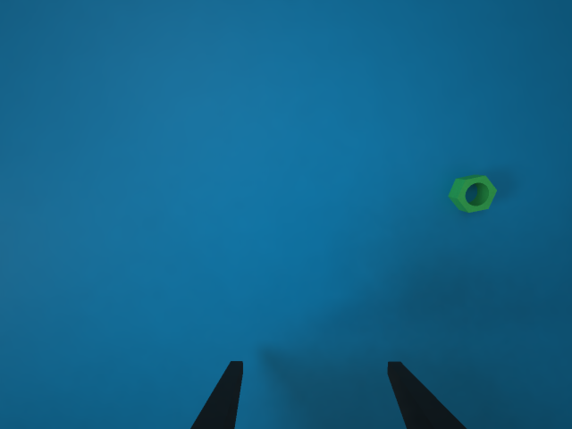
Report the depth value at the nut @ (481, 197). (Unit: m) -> 0.112 m
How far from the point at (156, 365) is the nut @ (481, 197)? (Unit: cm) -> 15.6 cm
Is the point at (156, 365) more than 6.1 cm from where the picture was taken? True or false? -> true
